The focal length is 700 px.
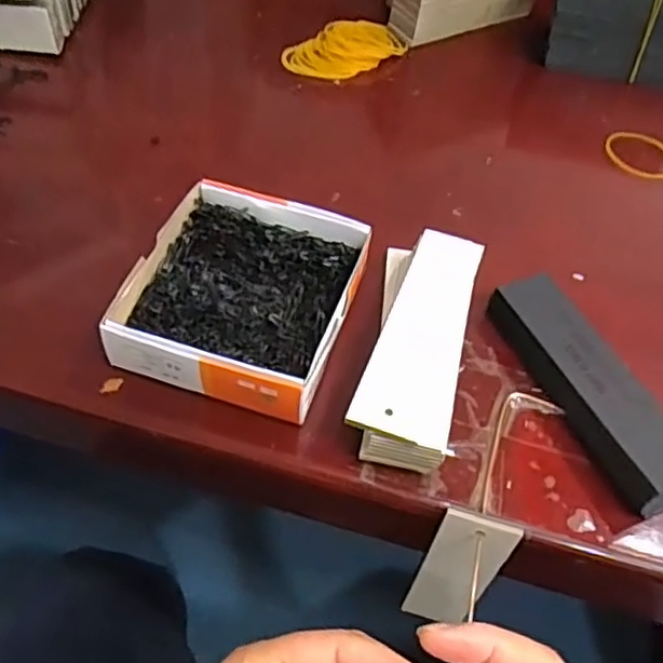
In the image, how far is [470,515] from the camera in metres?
0.296

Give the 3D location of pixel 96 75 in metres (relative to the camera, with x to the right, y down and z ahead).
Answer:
(-0.192, -0.209, 0.569)

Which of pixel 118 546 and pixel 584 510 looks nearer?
pixel 584 510

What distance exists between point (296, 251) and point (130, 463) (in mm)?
772

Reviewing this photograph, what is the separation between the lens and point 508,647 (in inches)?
9.61

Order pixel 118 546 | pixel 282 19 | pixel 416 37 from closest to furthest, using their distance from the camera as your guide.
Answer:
pixel 416 37 → pixel 282 19 → pixel 118 546

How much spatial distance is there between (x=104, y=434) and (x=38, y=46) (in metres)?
0.682

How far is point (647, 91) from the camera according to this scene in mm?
535

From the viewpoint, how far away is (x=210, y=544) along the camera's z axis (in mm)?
1021

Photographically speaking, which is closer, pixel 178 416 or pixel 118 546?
pixel 178 416

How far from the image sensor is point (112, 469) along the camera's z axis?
3.411ft

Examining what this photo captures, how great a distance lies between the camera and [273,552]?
1007 mm

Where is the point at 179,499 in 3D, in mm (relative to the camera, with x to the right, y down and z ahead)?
(-225, 250, 1037)

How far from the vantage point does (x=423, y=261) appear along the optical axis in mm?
351

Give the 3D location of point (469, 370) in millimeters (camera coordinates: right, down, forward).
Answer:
(69, 20, 349)

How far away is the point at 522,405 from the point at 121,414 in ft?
0.630

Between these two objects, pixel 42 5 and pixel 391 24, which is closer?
pixel 42 5

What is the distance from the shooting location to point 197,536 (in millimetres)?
1025

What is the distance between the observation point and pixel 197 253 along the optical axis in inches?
14.19

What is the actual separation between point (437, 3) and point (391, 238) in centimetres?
22.5

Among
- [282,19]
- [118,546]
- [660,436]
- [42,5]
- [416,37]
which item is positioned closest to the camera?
[660,436]

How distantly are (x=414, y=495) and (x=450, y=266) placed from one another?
0.117 meters

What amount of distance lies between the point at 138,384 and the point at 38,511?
2.618 ft
